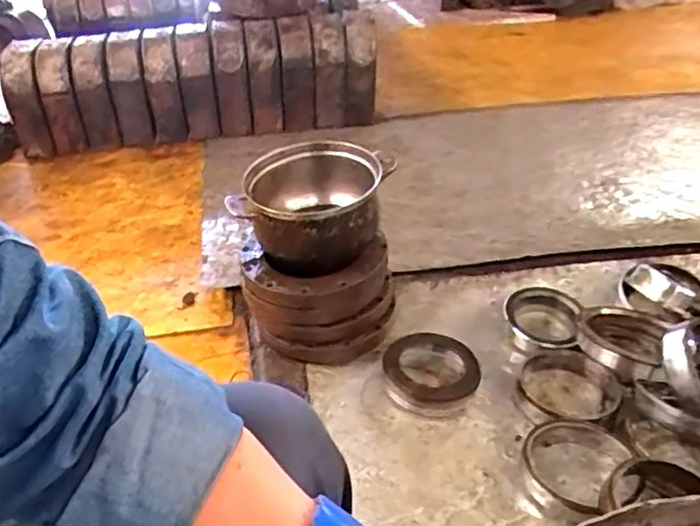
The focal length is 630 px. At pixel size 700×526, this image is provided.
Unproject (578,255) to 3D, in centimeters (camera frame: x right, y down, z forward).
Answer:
(41.0, -1.2, 119.1)

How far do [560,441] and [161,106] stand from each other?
1.371m

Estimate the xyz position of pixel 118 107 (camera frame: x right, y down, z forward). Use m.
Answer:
(-0.663, -0.442, 1.765)

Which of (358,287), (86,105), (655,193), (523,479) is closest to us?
(523,479)

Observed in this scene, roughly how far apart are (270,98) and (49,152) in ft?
2.178

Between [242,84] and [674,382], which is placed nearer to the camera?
[674,382]

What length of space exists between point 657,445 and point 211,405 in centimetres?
78.7

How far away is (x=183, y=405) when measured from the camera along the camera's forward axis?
0.315m

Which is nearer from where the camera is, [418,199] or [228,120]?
[418,199]

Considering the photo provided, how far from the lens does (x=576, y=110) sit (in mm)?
1730

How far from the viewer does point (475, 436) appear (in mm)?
916

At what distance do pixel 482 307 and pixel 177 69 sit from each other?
1119mm

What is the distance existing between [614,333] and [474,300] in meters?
0.221

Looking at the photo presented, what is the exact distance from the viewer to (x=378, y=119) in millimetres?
1885

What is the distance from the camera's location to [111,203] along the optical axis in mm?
1609

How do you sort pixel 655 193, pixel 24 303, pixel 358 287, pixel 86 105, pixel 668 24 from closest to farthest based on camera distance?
pixel 24 303 < pixel 358 287 < pixel 655 193 < pixel 86 105 < pixel 668 24

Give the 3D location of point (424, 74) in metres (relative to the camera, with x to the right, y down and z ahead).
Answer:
(0.252, -0.649, 2.238)

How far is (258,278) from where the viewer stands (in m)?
1.002

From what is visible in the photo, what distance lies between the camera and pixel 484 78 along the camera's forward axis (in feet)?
6.496

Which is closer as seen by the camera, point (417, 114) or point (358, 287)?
point (358, 287)

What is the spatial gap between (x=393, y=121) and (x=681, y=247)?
88.2 cm

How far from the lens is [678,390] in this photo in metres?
0.874

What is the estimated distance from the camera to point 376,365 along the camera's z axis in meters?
1.003
